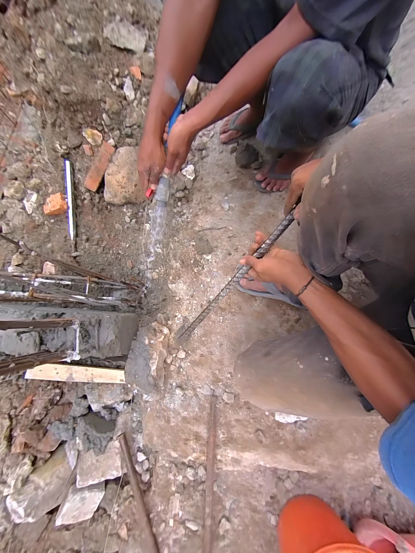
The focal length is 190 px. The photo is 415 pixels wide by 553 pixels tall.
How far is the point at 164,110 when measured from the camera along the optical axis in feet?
1.45

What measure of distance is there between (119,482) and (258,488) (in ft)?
1.50

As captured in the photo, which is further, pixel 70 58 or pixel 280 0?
pixel 70 58

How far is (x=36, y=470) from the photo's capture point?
58.9cm

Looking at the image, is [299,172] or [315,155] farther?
[315,155]

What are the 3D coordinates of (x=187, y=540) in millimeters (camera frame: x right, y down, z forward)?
(-58, 782, 574)

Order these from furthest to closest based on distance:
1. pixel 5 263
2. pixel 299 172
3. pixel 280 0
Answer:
pixel 5 263 → pixel 280 0 → pixel 299 172

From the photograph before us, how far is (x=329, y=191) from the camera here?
0.19m

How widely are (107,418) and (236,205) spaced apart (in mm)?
856

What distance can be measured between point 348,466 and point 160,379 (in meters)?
0.63

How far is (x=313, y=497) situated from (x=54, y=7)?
5.928 ft

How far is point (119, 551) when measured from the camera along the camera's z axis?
56.5cm

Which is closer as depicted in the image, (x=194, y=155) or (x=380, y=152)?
(x=380, y=152)

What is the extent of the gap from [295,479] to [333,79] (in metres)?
1.02

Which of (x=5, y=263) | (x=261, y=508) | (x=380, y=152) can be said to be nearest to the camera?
(x=380, y=152)

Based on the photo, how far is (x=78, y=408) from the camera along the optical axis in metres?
0.61

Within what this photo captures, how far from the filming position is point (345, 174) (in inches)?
6.78

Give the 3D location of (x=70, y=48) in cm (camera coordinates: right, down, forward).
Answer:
(-46.4, -77.3, 66.0)

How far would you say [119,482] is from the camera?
64.4cm

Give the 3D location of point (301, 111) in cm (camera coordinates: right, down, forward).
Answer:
(18.1, -31.7, 37.3)

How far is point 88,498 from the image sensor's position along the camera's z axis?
58.7 centimetres

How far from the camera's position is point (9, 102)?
3.640 feet

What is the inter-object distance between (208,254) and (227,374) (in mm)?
417
